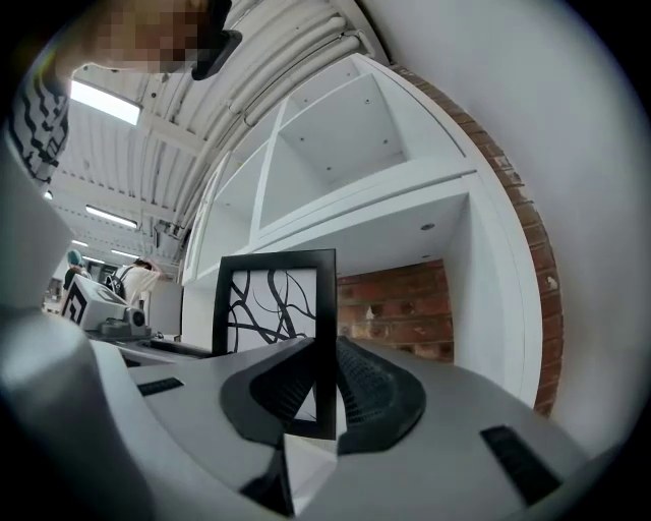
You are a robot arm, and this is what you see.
[request] Between the point at (216, 316) and the point at (289, 155), how much farther out is the latter? I need it in cm.
[reply] I'd say 21cm.
[request] How much greater is the camera distance to the point at (402, 228) than to the point at (450, 212)? I need it in cm.
[reply] About 3cm.
[request] Please determine whether the point at (284, 346) is closer to the camera than the point at (195, 325). Answer yes or no.
[reply] yes
